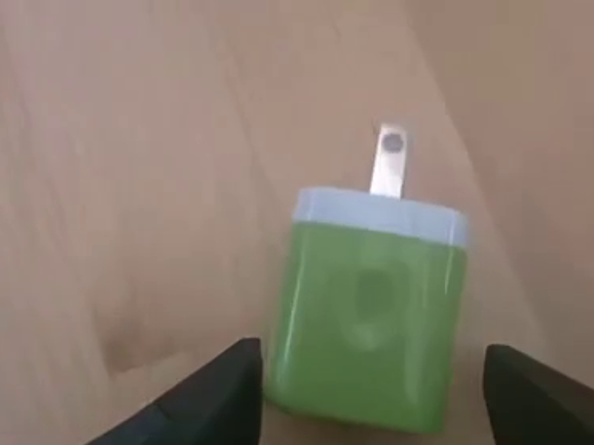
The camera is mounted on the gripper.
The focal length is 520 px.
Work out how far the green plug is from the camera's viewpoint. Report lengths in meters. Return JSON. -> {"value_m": 0.080}
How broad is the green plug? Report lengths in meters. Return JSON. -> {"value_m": 0.029}
